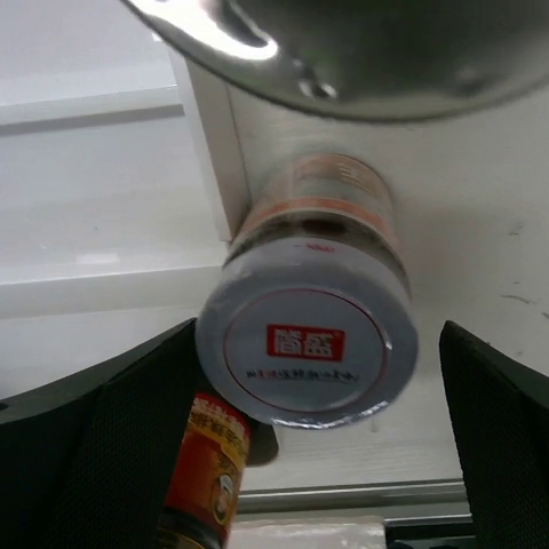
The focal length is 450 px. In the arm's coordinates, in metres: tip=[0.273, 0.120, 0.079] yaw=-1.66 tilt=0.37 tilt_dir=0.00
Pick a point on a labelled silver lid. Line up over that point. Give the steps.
Labelled silver lid: pixel (308, 340)
Where the gripper would land: (321, 331)
Gap right in the picture: about -0.001 m
Gap up in the picture: about 0.015 m, ignoring height (the point only appears below the landing spot because of the viewpoint)
Picture right, in the arm's axes = (cos(yaw), sin(yaw)) = (cos(-1.66), sin(-1.66)) = (-0.089, -0.996)
Picture up, in the arm's axes = (-sin(yaw), cos(yaw)) = (0.996, -0.089)
Move = gap right * picture right + gap up * picture up = -0.001 * (-0.089, -0.996) + 0.015 * (0.996, -0.089) = (0.015, 0.000) m
Goal = tip + move = (0.273, 0.120) + (0.015, 0.000) = (0.288, 0.120) m
Length of the move = sqrt(0.015^2 + 0.000^2) = 0.015 m
Lined up before the move (within 0.02 m)? 0.015 < 0.02, so yes
